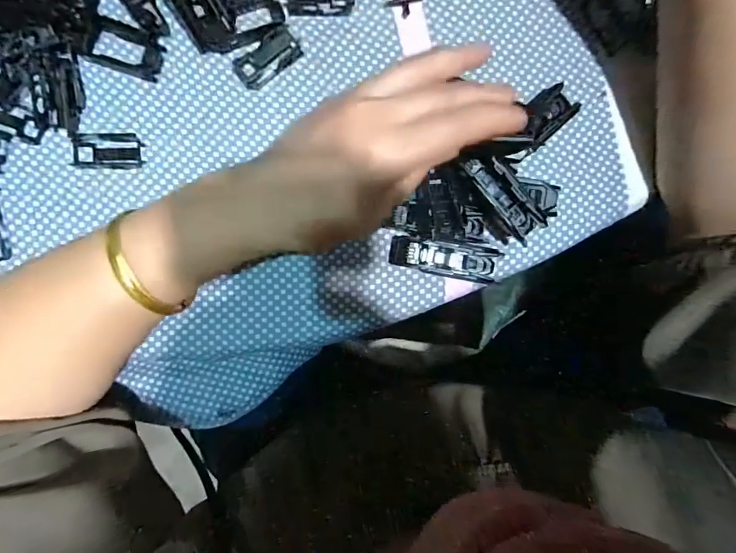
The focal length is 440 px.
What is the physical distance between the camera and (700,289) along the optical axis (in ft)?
0.806

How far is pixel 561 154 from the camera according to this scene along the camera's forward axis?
284mm

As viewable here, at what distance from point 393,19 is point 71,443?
0.301 m

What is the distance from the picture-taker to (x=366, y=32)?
0.272 metres

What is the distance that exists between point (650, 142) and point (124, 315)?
327 mm

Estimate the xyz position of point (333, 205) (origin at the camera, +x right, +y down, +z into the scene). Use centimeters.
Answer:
(-1.5, -3.1, 19.7)

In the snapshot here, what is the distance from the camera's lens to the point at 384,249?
27.7cm

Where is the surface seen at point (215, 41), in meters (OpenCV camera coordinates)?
(-0.091, -0.140, 0.263)

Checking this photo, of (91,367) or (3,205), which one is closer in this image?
(91,367)

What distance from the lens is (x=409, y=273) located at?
0.914 ft

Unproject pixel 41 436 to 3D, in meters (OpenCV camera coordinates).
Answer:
(-0.161, 0.079, 0.218)

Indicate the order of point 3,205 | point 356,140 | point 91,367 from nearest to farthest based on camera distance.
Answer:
1. point 356,140
2. point 91,367
3. point 3,205

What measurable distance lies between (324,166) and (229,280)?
0.113m

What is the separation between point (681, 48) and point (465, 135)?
0.479ft

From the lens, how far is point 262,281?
10.66 inches

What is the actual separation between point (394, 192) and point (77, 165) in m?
0.194

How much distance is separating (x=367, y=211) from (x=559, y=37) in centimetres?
18.9

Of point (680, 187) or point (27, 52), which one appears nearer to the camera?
point (27, 52)

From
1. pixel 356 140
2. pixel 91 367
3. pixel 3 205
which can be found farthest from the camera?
pixel 3 205

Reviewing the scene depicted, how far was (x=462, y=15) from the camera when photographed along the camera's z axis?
0.905ft

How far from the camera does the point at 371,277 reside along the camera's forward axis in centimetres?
27.6

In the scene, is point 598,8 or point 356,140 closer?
point 356,140

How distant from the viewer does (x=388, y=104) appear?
189 millimetres
